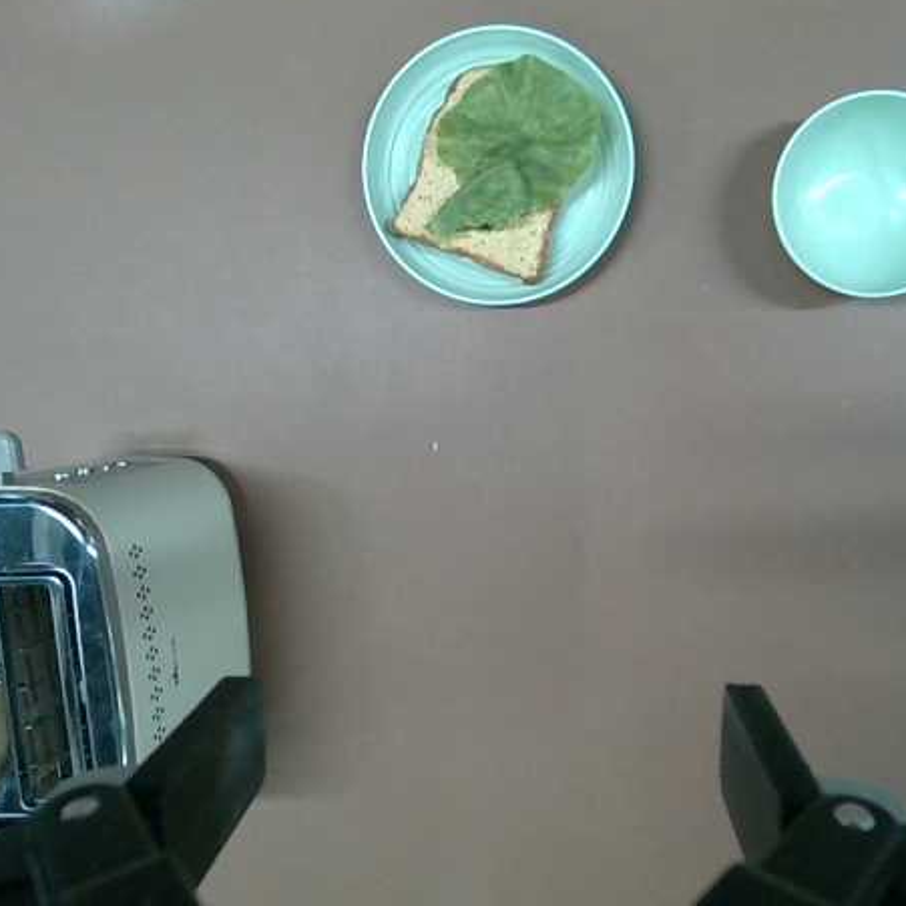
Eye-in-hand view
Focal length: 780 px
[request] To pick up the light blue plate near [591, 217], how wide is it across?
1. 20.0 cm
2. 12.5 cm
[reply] 1.
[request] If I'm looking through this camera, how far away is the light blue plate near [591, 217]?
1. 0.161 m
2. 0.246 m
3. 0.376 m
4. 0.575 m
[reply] 4.
